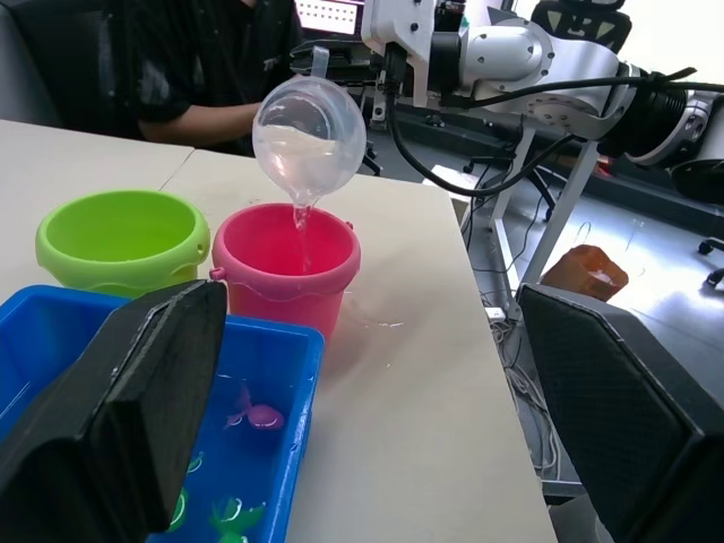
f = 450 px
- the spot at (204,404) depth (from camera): 8.6 centimetres.
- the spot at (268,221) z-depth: 36.5 centimetres.
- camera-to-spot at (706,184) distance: 32.8 centimetres.
